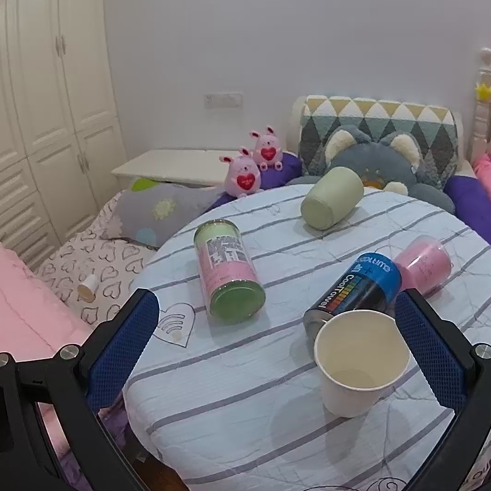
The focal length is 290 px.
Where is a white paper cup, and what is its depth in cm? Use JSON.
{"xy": [359, 363], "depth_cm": 22.0}
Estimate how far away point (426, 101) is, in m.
1.056
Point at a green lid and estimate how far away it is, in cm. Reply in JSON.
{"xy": [238, 302], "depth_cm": 28.8}
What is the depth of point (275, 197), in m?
0.555
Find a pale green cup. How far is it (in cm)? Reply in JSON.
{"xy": [331, 204], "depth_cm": 42.8}
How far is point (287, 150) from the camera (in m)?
1.203
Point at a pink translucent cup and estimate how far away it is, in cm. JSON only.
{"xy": [424, 263], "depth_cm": 28.9}
